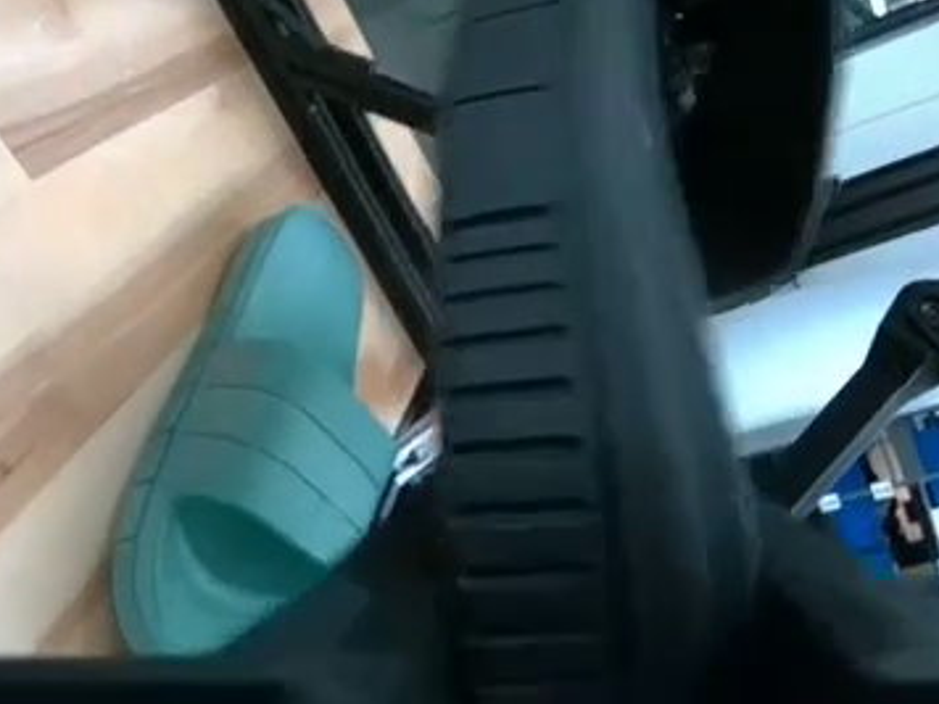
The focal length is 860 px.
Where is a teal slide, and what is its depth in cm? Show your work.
Position in the image: (270, 452)
Opposite edges: (168, 404), (376, 501)
Size in the image = sqrt((376 - 168)^2 + (501 - 404)^2) = 230 px
Real size ≈ 10.0 cm
Distance from the camera = focal length * real size / size in the image = 860 * 10.0 / 230 = 37.4 cm
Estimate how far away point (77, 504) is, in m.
0.319
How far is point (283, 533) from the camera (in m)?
0.342
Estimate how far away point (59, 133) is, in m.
0.367
